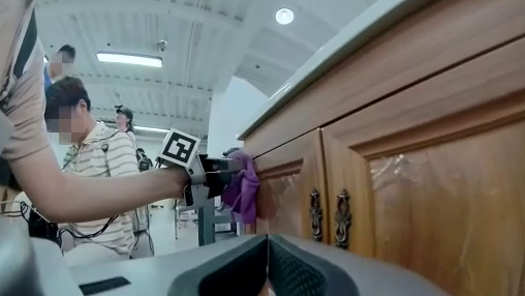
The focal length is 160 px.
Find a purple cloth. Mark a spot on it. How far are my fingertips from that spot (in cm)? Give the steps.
Where the fingertips would meet: at (258, 230), depth ≈ 10.7 cm
Purple cloth: at (240, 193), depth ≈ 37.0 cm
Ahead = object depth − fingertip depth = 37.0 − 10.7 = 26.3 cm
Right of the fingertips ≈ -6.1 cm
Down from the fingertips ≈ 3.4 cm
Total distance = √(ahead² + right² + down²) = √(26.3² + (-6.1)² + 3.4²) = 27.2 cm
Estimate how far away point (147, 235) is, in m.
0.78
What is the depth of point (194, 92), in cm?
326.9
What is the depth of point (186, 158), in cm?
27.6
